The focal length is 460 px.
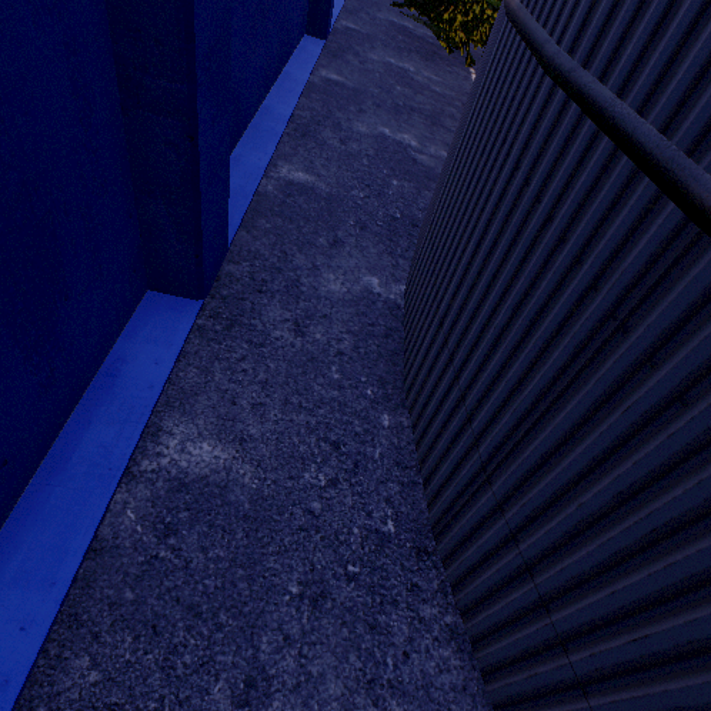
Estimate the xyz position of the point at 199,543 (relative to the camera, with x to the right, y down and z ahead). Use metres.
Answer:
(-1.03, 1.26, 3.08)

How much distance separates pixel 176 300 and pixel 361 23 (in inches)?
521

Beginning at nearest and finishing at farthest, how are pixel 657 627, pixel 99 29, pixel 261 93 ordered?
pixel 657 627
pixel 99 29
pixel 261 93

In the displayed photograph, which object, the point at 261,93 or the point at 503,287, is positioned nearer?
the point at 503,287

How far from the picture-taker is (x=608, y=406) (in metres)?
1.86

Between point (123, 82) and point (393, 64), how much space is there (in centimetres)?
1046

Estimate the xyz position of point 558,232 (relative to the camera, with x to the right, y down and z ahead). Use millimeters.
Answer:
(1030, -617, 2263)

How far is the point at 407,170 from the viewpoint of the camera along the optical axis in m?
7.81

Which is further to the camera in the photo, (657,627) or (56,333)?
(56,333)

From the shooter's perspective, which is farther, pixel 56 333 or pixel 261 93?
pixel 261 93

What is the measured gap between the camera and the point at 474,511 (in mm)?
2863

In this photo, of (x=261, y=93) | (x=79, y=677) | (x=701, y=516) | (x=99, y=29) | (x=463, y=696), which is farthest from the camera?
(x=261, y=93)

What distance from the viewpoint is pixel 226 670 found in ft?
8.60

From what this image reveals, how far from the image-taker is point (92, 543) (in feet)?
9.71

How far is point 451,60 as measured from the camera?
537 inches

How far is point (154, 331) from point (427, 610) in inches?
126

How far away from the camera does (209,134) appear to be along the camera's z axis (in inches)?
148

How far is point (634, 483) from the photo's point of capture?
5.72 feet

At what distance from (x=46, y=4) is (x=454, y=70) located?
1291cm

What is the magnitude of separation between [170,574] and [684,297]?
314 cm

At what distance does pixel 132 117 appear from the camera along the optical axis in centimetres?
343

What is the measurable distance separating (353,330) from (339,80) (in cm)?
759

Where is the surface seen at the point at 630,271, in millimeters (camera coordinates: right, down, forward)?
(1110, -333, 1781)
